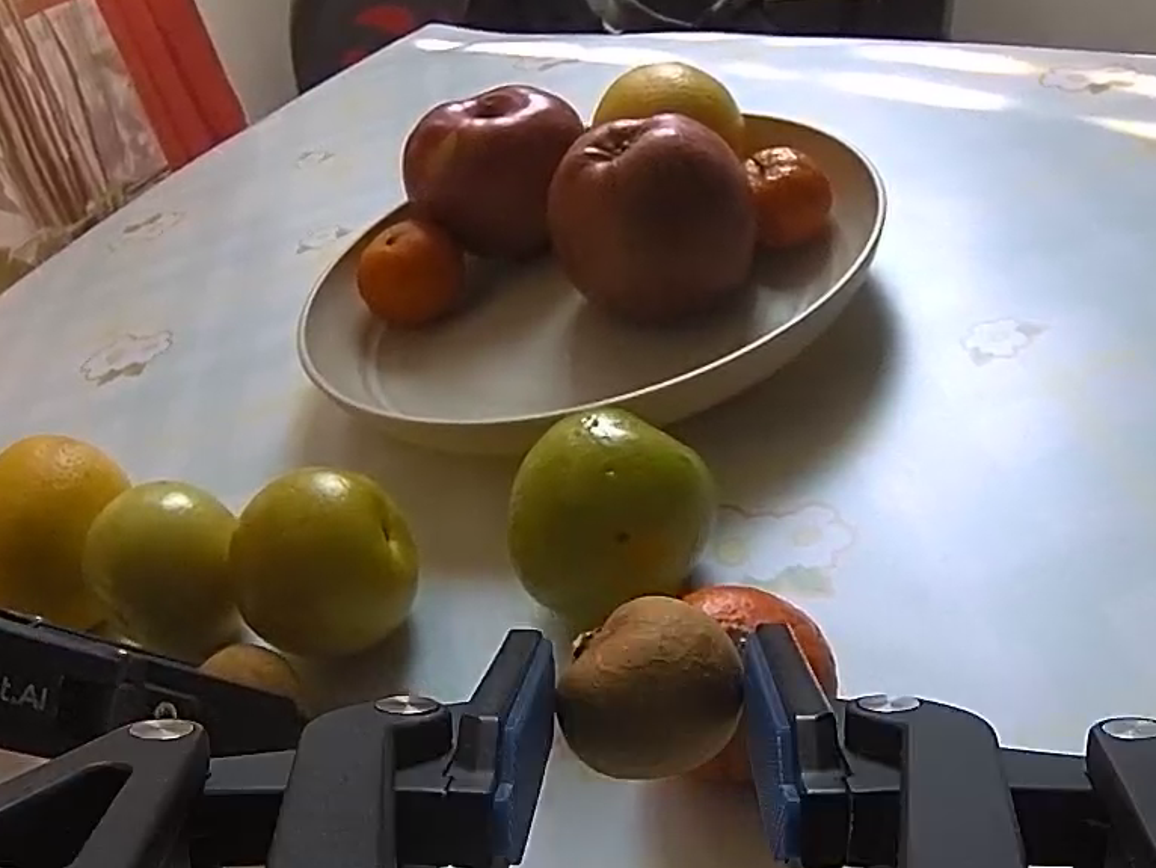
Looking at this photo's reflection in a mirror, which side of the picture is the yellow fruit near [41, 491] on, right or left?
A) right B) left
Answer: A
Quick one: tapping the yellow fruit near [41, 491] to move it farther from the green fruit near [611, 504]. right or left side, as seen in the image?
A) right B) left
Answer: A
